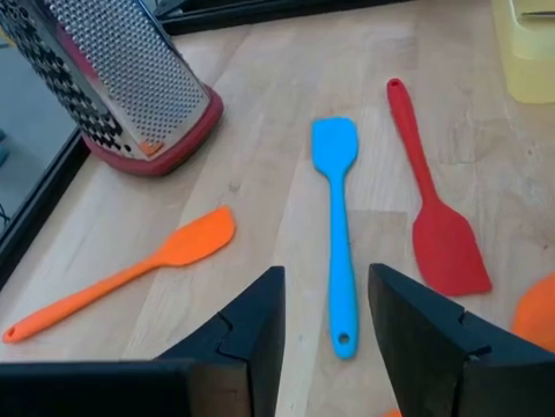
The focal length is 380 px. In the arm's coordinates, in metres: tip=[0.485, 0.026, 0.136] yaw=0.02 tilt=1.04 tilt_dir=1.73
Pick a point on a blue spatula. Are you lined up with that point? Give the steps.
Blue spatula: pixel (337, 232)
Where the gripper would land if lowered straight down: (366, 391)
Offset right in the image ≈ -0.006 m
Offset up in the image ≈ 0.105 m
Image right, in the arm's axes = (cos(yaw), sin(yaw)) = (cos(0.02), sin(0.02)) = (1.000, 0.020)
Image up, in the arm's axes = (-sin(yaw), cos(yaw)) = (-0.020, 1.000)
Move = offset right × image right + offset up × image up = -0.006 × (1.000, 0.020) + 0.105 × (-0.020, 1.000) = (-0.008, 0.105) m
Target = tip + move = (0.485, 0.026) + (-0.008, 0.105) = (0.477, 0.131) m
Length of the move = √((-0.008)² + 0.105²) = 0.105 m
Lined up (within 0.02 m)? 0.105 ≥ 0.02, so no
